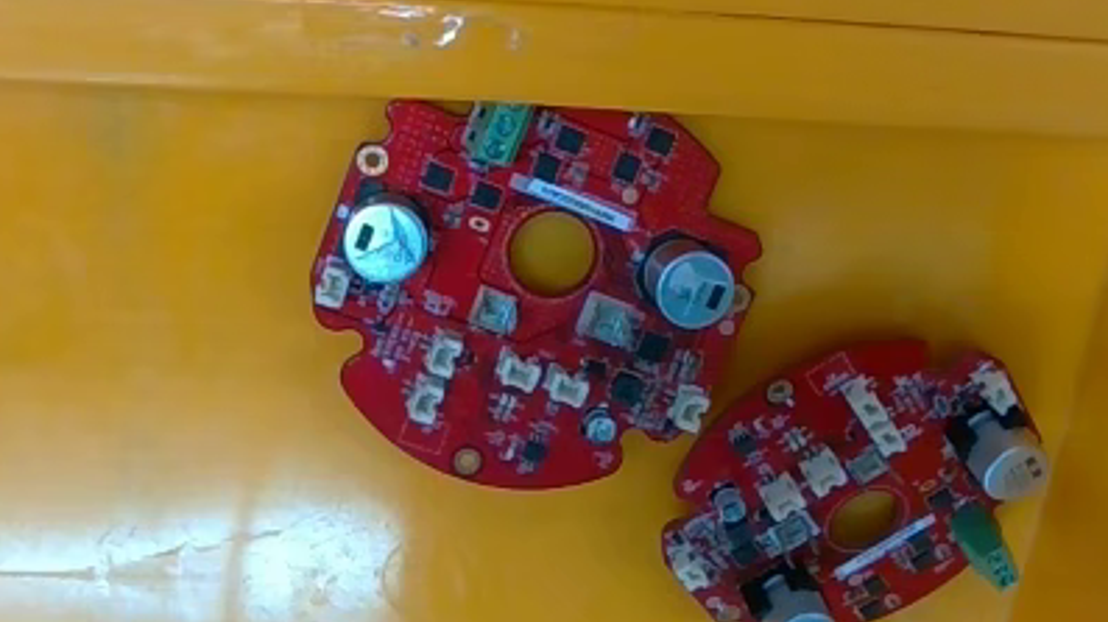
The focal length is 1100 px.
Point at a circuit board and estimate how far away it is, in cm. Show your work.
Position in the image: (422, 244)
Opposite edges: (312, 281), (744, 312)
Apparent span = sqrt((744 - 312)^2 + (312 - 281)^2) = 433 px
Real span: about 9.3 cm
Distance from the camera = focal length * real span / apparent span = 1100 * 9.3 / 433 = 23.6 cm
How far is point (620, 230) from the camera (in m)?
0.23
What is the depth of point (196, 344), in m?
0.24
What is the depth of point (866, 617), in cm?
28.1
